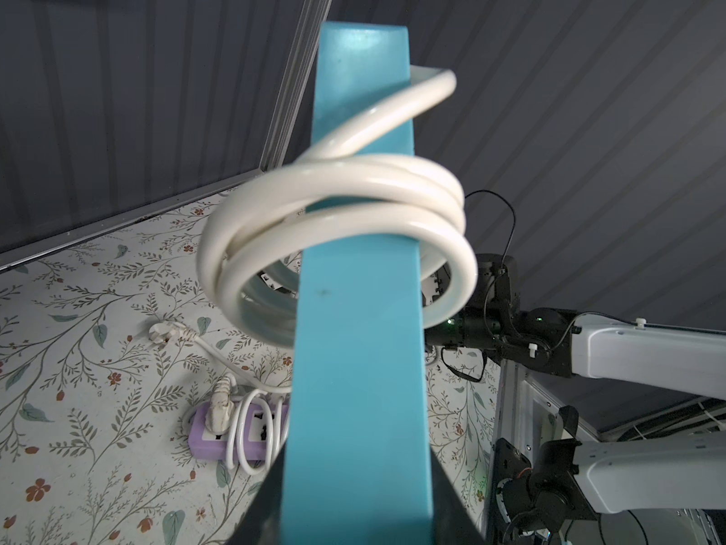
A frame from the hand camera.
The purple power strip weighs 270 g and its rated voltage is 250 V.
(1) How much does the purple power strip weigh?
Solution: The purple power strip weighs 270 g.
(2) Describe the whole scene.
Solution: A light blue bar with glossy white coils around it fills the middle of the view. Behind it, a purple power strip and white cables lie on a white surface printed with leaves and flowers. White and black robot arm parts are at the right, and dark grey ribbed panels stand in the background.
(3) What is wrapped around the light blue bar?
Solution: A coiled white cable.
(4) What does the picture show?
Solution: A light blue bar with a white cable coiled around it is held up close to the camera, above a surface with a floral pattern.
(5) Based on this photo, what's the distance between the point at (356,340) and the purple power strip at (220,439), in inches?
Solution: My estimate is 13.7 inches.
